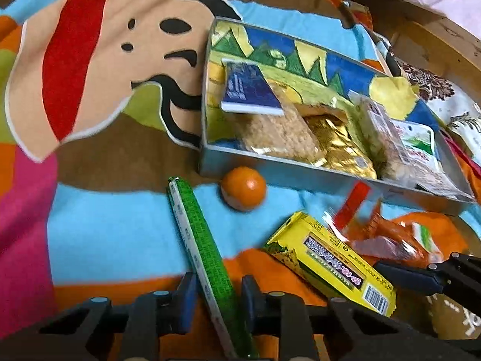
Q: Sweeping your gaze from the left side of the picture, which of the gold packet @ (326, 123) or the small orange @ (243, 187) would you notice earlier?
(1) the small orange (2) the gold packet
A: 1
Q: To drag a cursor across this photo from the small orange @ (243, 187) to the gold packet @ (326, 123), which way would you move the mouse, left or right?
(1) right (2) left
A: 1
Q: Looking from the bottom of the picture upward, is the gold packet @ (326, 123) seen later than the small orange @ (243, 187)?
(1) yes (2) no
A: 1
